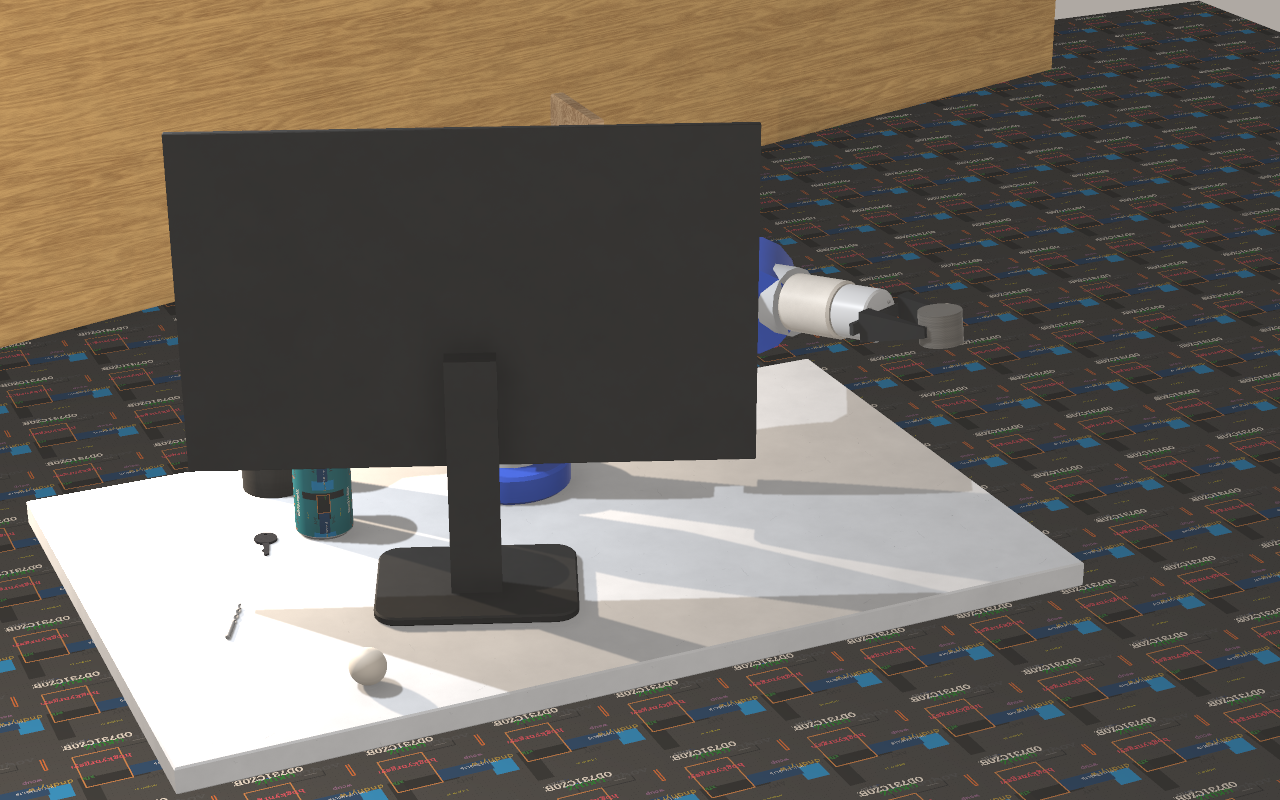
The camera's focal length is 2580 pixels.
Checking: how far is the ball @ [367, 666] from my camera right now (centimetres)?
261 centimetres.
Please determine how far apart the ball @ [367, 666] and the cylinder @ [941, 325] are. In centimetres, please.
78 centimetres.
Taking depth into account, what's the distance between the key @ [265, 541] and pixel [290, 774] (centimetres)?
141 centimetres.
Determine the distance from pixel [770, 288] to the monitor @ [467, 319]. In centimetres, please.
52 centimetres.
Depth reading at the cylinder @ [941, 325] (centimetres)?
294 centimetres.
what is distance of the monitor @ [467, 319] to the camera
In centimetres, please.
269 centimetres.
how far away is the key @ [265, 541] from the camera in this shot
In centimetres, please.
292 centimetres.
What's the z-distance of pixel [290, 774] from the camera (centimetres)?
424 centimetres.
